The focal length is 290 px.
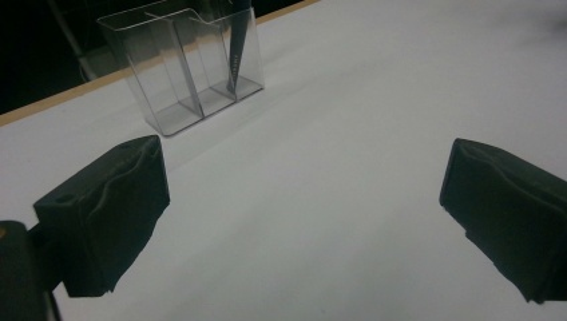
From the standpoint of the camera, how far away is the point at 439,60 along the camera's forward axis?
0.350 meters

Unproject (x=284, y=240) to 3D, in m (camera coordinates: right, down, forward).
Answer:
(0.000, 0.049, 0.181)

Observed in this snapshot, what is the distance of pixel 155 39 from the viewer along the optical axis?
0.233m

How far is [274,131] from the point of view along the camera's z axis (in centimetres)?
27.2

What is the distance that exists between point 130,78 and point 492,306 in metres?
0.301

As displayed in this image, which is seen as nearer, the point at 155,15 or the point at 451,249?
the point at 451,249

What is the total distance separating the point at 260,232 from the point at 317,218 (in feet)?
0.126

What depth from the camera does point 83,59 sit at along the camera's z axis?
1421 millimetres

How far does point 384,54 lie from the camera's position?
0.382m

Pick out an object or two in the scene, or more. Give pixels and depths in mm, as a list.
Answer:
- organizer [181, 63]: 255 mm

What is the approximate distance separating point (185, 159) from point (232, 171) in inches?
1.91

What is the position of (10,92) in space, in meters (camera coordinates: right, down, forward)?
(-1.521, -0.377, 1.603)

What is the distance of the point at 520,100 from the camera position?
269 millimetres

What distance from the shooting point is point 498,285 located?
0.146 meters

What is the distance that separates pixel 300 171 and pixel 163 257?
0.112m

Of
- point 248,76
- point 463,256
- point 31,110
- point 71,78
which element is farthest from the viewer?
point 71,78

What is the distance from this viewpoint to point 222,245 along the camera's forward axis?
182 mm

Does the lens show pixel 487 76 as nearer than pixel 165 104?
No
